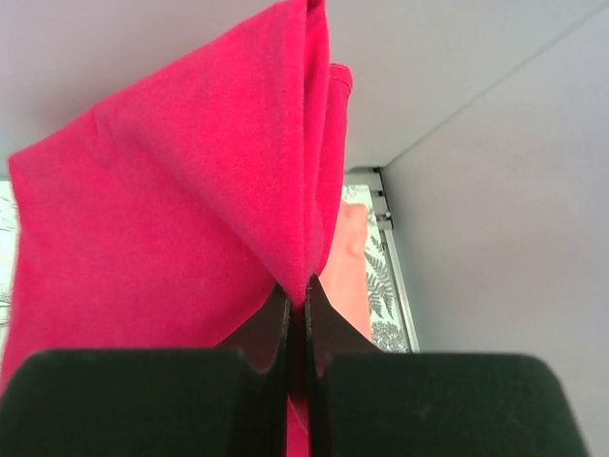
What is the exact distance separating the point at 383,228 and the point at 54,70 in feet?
1.123

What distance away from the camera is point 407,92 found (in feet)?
1.011

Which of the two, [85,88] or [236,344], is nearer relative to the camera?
[236,344]

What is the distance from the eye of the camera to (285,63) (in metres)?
0.139

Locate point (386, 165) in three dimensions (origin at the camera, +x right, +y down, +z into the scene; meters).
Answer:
(0.098, -0.075, 0.459)

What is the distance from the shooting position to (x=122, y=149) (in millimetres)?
171

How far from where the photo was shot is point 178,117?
0.152 meters

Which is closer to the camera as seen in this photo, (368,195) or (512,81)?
(512,81)

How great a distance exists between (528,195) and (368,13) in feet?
0.646

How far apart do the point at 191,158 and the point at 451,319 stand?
13.20 inches

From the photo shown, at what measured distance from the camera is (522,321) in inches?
12.66

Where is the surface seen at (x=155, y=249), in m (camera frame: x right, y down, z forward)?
(-0.063, 0.009, 0.161)

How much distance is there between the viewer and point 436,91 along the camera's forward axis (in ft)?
1.039

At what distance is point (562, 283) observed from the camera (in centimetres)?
28.9

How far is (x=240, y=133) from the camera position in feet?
0.466

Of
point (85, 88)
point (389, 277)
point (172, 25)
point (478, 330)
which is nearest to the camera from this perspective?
point (172, 25)

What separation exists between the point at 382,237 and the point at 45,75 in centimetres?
34.4

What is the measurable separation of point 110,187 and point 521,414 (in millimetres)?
182

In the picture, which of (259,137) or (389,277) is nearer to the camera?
(259,137)

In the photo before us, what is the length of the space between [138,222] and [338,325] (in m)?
0.112

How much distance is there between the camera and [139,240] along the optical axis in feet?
0.540

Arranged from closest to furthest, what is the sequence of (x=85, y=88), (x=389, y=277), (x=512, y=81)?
(x=85, y=88) < (x=512, y=81) < (x=389, y=277)

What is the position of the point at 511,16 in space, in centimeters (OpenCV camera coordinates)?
(13.2, -13.5, 24.3)
